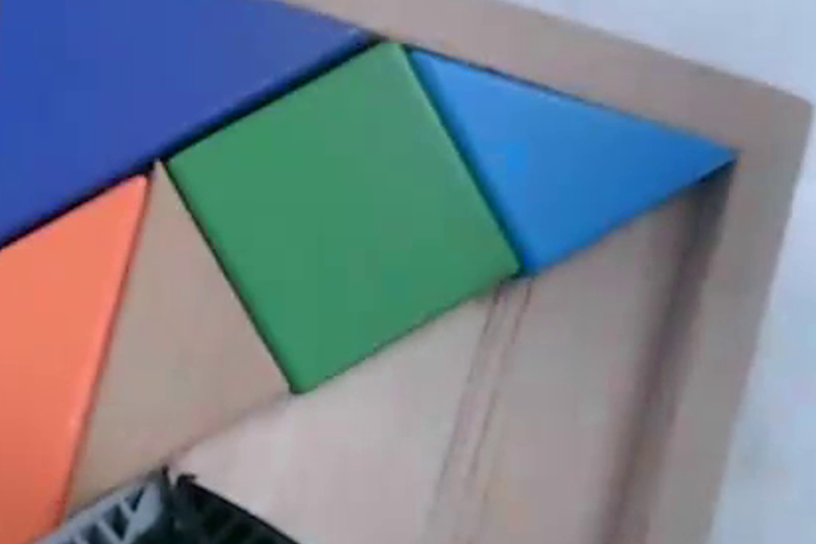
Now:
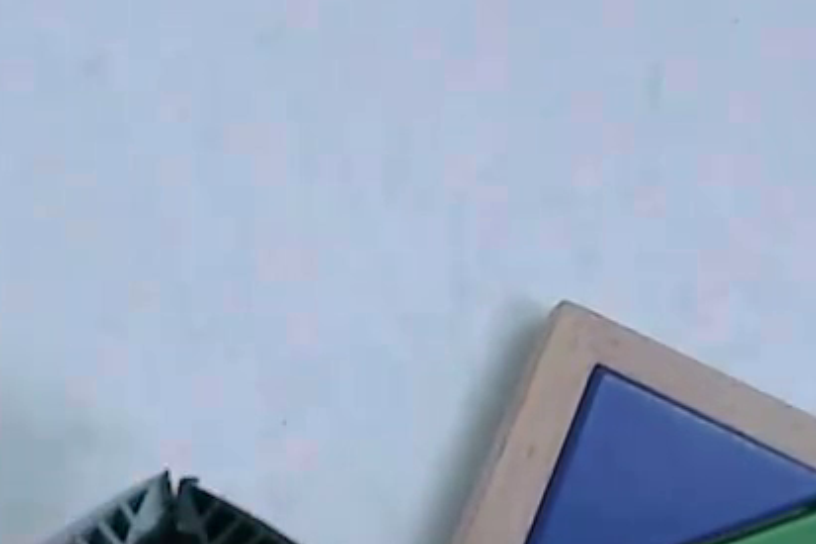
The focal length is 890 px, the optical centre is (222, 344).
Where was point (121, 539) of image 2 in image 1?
on the gripper
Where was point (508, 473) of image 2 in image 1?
out of view
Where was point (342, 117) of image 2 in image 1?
out of view
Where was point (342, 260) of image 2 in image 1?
out of view
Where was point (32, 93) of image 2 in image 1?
out of view
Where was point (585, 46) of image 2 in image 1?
out of view
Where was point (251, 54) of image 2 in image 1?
out of view
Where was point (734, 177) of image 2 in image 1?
out of view
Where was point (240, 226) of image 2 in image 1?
out of view
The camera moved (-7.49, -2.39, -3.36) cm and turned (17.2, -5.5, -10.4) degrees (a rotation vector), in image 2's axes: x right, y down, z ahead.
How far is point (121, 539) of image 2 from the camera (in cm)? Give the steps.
Match in image 1: it moves with the camera, so can't triangulate
Depth ≈ 11.3 cm
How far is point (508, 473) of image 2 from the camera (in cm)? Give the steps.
Match in image 1: out of view, so can't triangulate
Depth ≈ 15.4 cm
